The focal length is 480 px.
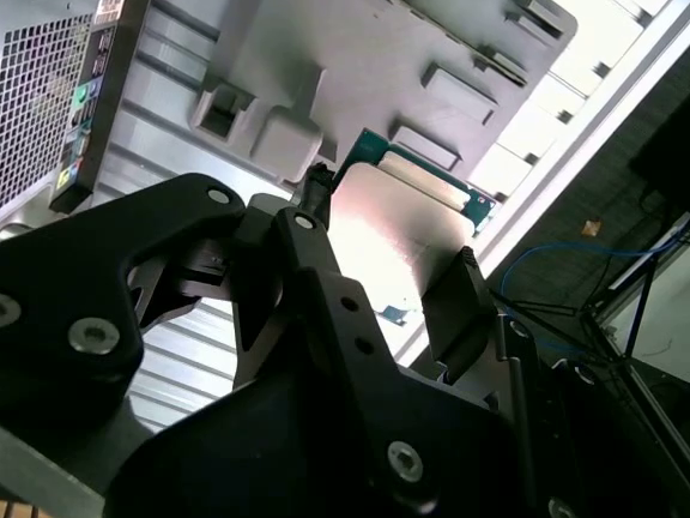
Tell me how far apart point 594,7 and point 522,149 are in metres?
0.11

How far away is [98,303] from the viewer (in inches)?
2.77

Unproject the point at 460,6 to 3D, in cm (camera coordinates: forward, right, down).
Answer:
(32.1, 7.8, -17.1)

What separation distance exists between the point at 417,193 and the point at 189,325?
1.395 feet

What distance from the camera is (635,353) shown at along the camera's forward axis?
1424 mm

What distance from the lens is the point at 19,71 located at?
0.755 feet

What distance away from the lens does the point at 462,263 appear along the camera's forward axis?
0.15 m

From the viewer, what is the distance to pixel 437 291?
155 mm

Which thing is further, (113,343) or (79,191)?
(79,191)

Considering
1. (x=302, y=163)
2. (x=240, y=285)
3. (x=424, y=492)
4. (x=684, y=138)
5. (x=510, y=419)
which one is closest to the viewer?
(x=424, y=492)

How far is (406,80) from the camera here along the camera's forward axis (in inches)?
13.67

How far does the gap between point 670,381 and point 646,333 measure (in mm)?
364

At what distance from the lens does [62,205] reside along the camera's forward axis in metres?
0.36

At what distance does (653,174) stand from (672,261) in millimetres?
248

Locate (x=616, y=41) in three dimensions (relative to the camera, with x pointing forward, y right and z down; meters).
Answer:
(0.337, 0.194, -0.155)

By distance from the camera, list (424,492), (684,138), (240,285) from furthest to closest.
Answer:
(684,138) → (240,285) → (424,492)

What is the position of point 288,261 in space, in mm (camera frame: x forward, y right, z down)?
(101, -12, 1)

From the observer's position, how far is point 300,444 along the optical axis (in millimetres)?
69

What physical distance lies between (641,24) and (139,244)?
1.255 ft

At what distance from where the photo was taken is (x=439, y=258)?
6.07 inches

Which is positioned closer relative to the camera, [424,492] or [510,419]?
[424,492]

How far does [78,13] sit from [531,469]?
0.31 metres

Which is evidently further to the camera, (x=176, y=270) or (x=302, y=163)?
(x=302, y=163)
